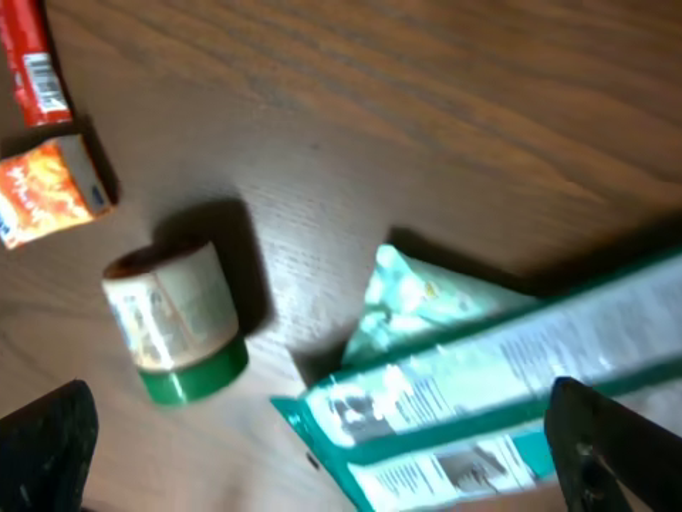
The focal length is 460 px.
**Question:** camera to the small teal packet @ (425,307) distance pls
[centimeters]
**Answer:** 26.4 centimeters.

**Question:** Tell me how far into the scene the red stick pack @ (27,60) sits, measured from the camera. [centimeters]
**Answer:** 26.0 centimeters.

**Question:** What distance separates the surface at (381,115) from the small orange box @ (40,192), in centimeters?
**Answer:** 20.6 centimeters.

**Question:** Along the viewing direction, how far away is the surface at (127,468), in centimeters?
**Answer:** 37.5 centimeters.

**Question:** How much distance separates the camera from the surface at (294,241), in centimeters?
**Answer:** 28.7 centimeters.

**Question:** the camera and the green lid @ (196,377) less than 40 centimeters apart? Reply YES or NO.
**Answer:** YES.

